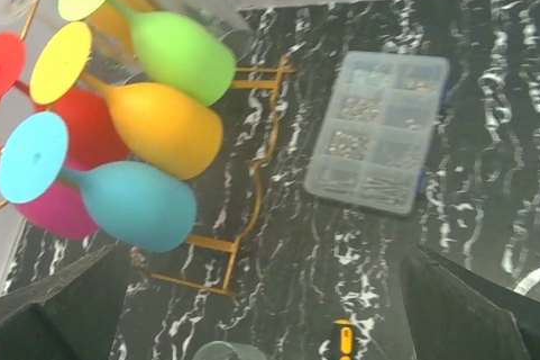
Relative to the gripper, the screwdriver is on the right.
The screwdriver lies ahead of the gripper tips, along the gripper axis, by 0.14 meters.
